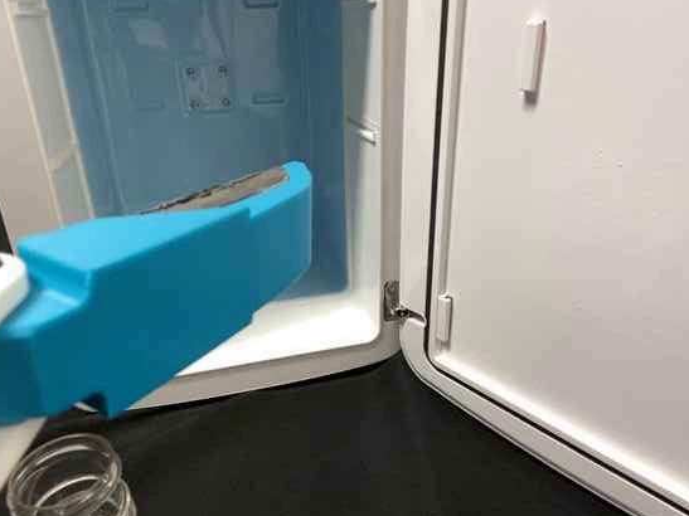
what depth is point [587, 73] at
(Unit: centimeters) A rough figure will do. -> It's roughly 27 centimetres from the lens.
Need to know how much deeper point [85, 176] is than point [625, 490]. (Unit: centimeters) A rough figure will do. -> My estimate is 15 centimetres.
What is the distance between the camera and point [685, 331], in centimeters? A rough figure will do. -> 27 centimetres.
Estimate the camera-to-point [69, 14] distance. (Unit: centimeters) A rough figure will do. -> Maybe 43 centimetres.
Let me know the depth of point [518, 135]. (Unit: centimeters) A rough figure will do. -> Roughly 30 centimetres from the viewpoint.
